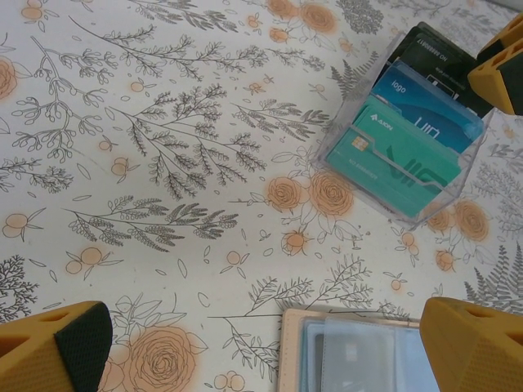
- After applying np.flipud to the image, which would appear lower, the teal card seen at x=392, y=167 or the credit cards seen at x=359, y=359?
A: the credit cards
B: the teal card
- B
- In a NumPy image array indexed as img[row, col] with row 0 at the top, is the row index of the credit cards seen at x=359, y=359 larger than that of the teal card seen at x=392, y=167?
A: yes
B: no
- A
- Is the gripper's horizontal pixel coordinate smaller or larger than the teal card seen at x=392, y=167's, when x is measured from the left edge of the camera image?
A: larger
B: smaller
- B
